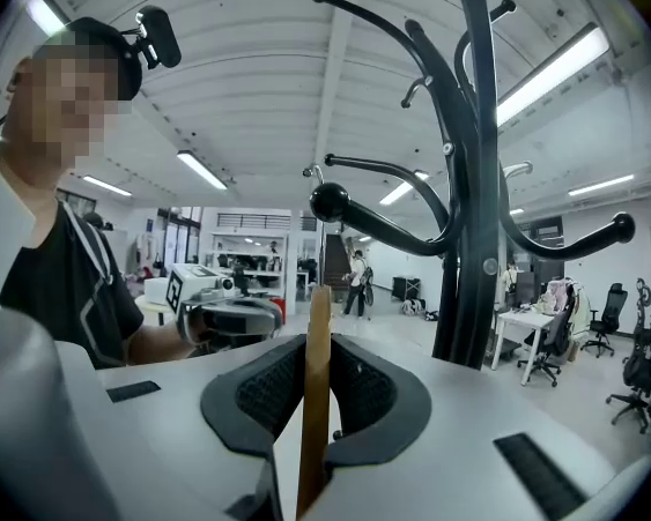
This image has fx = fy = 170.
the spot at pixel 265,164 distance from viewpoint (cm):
262.2
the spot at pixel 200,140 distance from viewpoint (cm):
179.0
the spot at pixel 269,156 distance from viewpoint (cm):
239.1
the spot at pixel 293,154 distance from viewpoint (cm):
234.3
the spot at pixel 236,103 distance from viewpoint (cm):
129.4
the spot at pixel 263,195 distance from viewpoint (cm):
412.4
